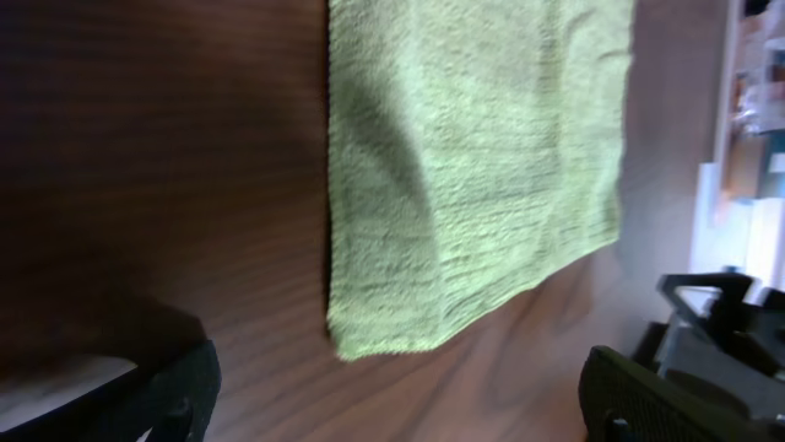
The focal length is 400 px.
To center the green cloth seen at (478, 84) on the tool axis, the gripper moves 0.035 metres to the right and 0.051 metres up.
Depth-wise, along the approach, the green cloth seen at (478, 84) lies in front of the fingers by 0.103 metres.
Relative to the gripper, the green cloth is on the right.
